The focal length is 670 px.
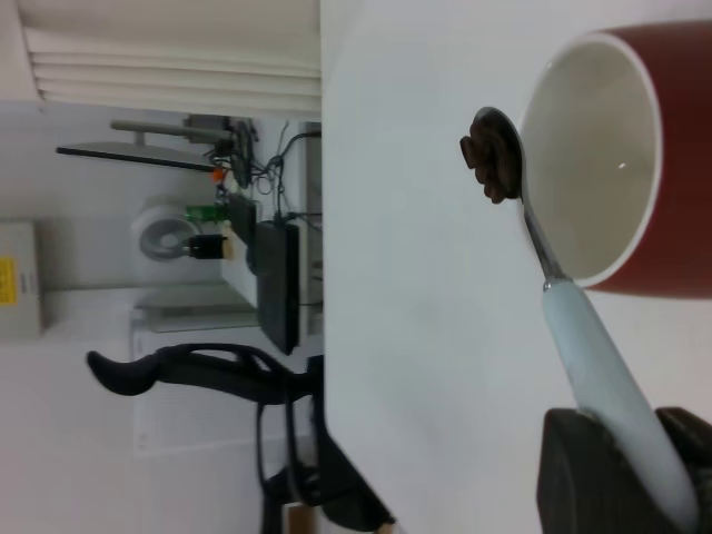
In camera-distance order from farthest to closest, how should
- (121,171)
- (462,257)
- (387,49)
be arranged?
(121,171) → (387,49) → (462,257)

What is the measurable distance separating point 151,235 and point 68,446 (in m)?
0.931

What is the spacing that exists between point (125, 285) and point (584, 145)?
267.2cm

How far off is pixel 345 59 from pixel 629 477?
2.178 ft

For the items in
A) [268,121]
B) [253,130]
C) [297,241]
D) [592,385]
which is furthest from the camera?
[253,130]

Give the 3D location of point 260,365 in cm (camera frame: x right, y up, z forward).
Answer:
(-28.3, -29.4, 215.3)

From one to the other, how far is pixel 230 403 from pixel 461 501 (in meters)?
2.527

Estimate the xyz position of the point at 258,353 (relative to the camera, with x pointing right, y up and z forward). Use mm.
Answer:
(-287, -252, 2128)

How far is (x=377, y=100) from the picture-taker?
628 mm

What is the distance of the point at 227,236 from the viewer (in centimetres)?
223.1

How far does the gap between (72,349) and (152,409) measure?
40.4 centimetres

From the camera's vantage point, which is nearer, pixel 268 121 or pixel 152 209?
pixel 268 121

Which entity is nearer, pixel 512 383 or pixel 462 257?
pixel 512 383

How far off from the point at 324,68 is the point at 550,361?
0.512 m

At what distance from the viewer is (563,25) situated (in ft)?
1.176

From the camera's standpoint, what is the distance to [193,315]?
2811 mm

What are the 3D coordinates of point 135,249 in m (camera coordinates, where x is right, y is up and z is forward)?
(-0.849, 0.093, 2.690)

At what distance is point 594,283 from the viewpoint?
0.683 ft

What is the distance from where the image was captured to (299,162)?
1.235m

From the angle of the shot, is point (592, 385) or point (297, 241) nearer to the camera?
point (592, 385)

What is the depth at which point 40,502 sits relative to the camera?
2.765 m

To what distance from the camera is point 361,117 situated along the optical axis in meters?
0.675

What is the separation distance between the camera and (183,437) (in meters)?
2.898
